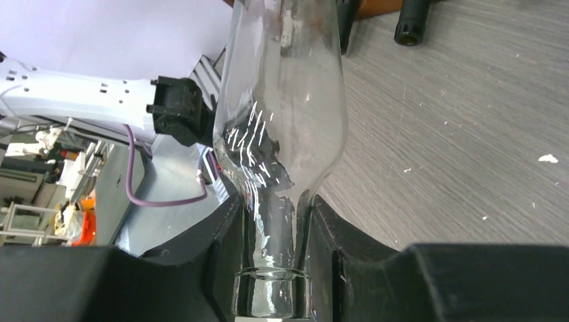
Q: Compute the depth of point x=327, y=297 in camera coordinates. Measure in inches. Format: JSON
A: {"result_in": 3.4}
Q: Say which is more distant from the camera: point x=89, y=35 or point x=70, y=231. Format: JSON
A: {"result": "point x=70, y=231"}
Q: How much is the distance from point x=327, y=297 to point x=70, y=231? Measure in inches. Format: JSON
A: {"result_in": 139.0}
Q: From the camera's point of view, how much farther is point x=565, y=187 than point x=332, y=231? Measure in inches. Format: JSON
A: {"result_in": 4.6}
